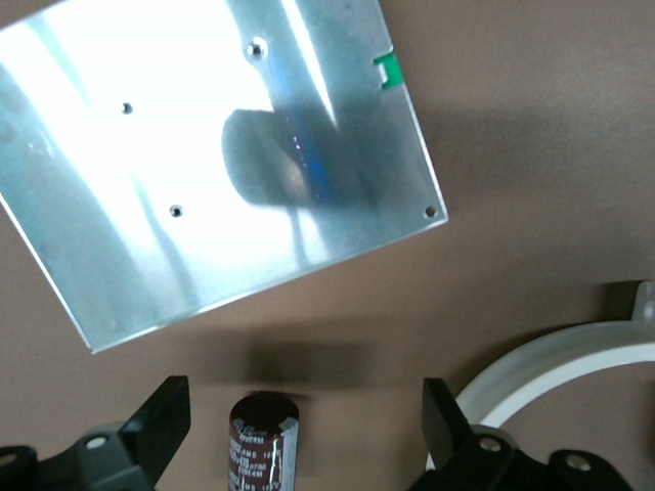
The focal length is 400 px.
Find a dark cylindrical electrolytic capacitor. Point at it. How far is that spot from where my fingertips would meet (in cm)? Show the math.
Where the fingertips would meet: at (305, 399), depth ≈ 16.4 cm
Dark cylindrical electrolytic capacitor: at (264, 416), depth ≈ 16.7 cm
Ahead = object depth - fingertip depth = 16.7 - 16.4 = 0.3 cm
Right of the fingertips ≈ -1.8 cm
Down from the fingertips ≈ 0.8 cm
Straight-line distance = sqrt(ahead^2 + right^2 + down^2) = sqrt(0.3^2 + (-1.8)^2 + 0.8^2) = 2.0 cm
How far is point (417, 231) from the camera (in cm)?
12.5
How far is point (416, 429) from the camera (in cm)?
18.7
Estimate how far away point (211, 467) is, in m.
0.195
